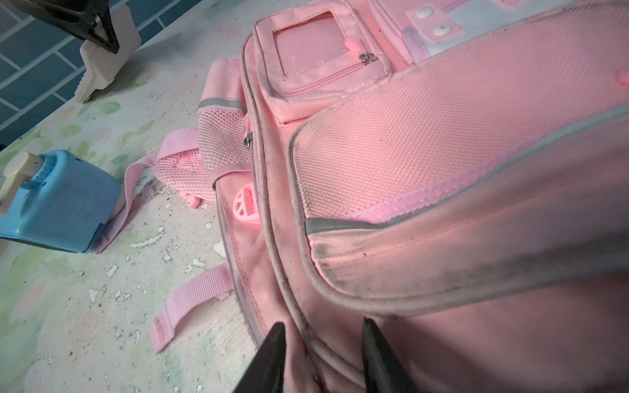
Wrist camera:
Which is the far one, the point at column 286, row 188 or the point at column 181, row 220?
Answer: Farther: the point at column 181, row 220
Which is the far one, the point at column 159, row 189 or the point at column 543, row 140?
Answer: Farther: the point at column 159, row 189
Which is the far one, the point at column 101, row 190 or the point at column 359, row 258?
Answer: Farther: the point at column 101, row 190
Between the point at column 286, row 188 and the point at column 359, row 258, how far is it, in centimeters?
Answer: Best guess: 6.9 cm.
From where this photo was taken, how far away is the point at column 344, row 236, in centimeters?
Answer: 10.8 cm.
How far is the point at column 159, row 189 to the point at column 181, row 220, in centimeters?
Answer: It's about 6.2 cm.
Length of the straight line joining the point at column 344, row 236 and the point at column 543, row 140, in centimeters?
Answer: Close to 10.0 cm.
